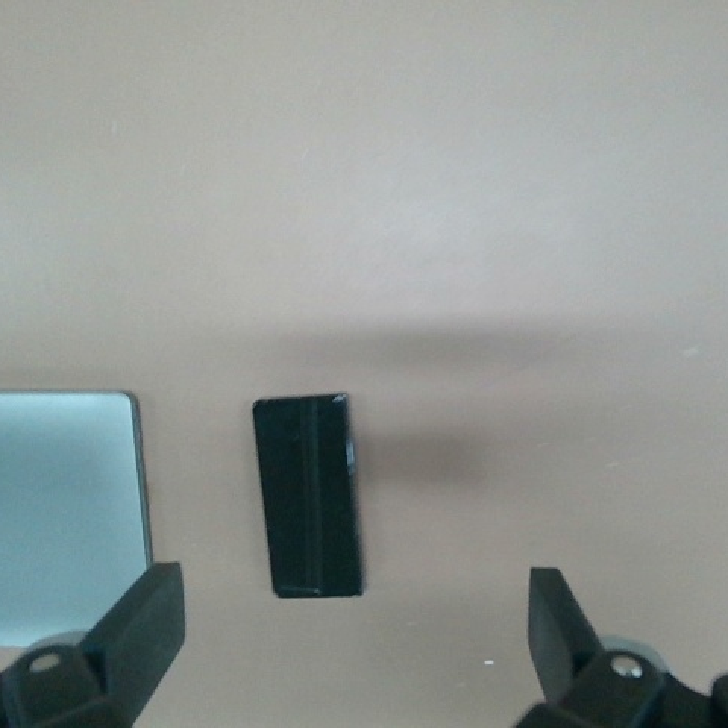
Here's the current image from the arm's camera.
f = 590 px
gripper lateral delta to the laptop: 11.1 inches to the left
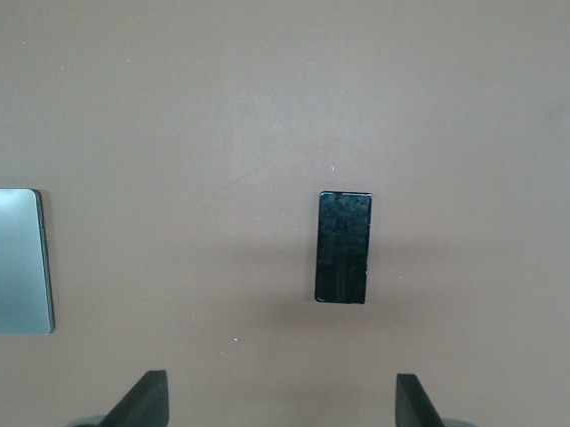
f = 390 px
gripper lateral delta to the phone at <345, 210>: 2.4 inches to the right
